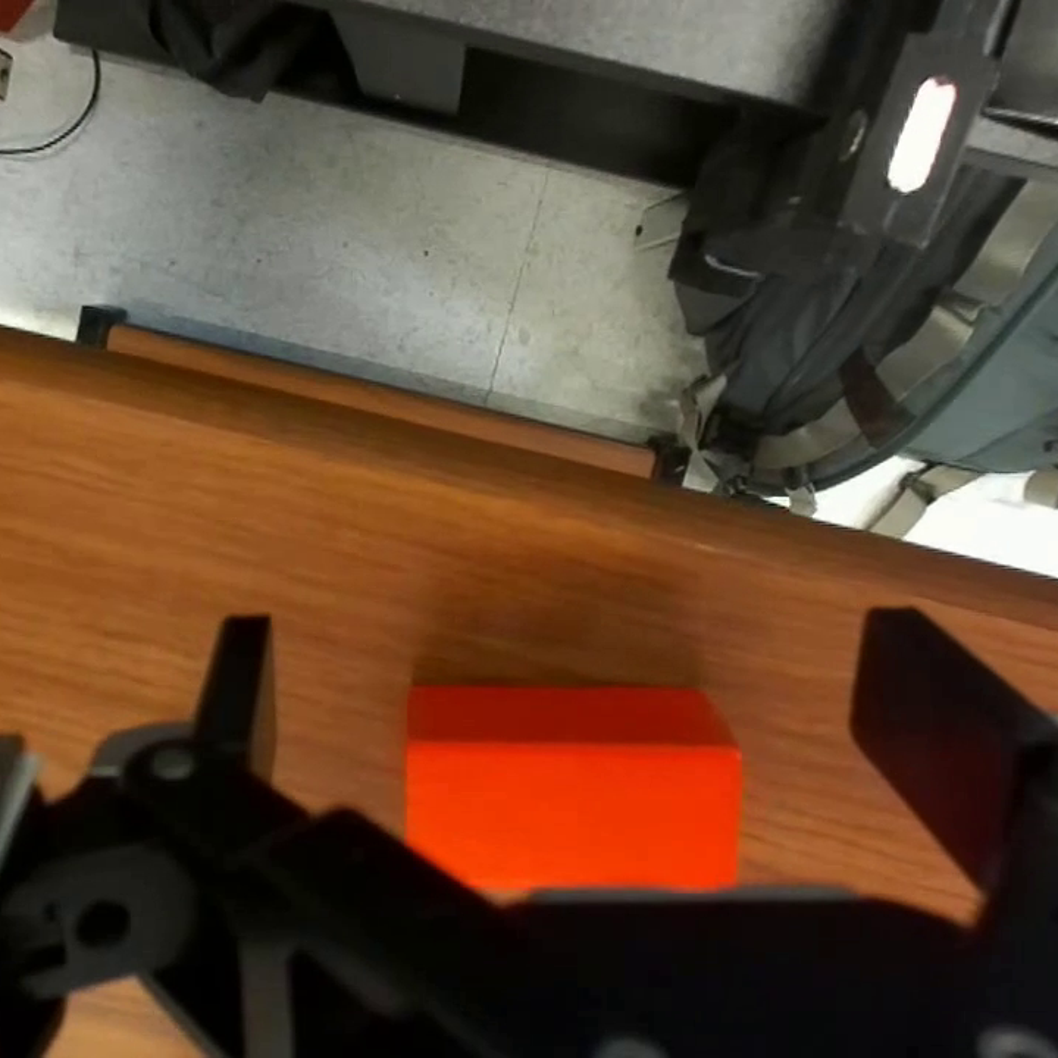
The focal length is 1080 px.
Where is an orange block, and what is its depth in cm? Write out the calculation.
Location: (569, 783)
Opposite edges: (406, 789), (739, 789)
Span in the image = 739 - 406 = 333 px
True span ≈ 6.3 cm
Depth = focal length × true span / span in the image = 1080 × 6.3 / 333 = 20.4 cm
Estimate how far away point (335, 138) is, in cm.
97.6
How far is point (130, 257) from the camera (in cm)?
101.0
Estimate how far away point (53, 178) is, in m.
0.996
